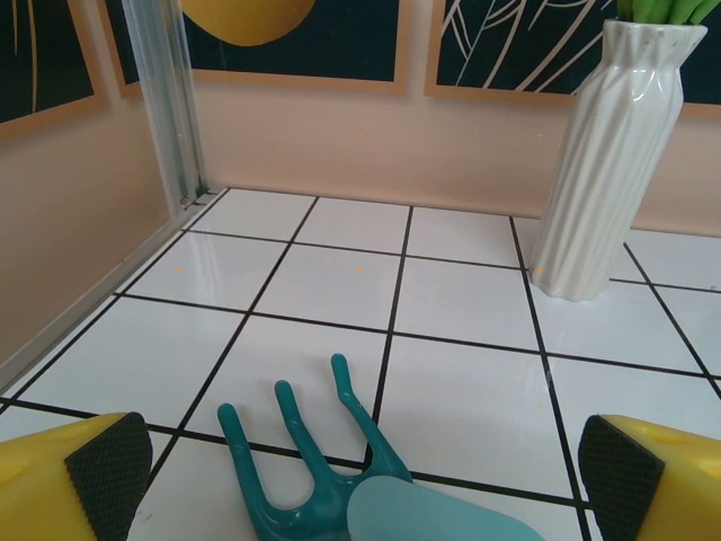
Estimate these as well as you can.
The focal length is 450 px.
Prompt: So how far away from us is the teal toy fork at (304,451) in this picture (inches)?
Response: 8.6

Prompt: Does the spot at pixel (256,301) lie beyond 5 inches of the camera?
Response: Yes

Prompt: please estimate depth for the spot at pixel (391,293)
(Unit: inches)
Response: 13.2

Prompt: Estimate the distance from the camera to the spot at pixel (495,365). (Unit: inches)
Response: 10.9

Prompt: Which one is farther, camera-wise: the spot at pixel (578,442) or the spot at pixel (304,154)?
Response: spot at pixel (304,154)

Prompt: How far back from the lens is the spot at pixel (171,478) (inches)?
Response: 8.2

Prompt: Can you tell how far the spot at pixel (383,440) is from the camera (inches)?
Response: 8.8

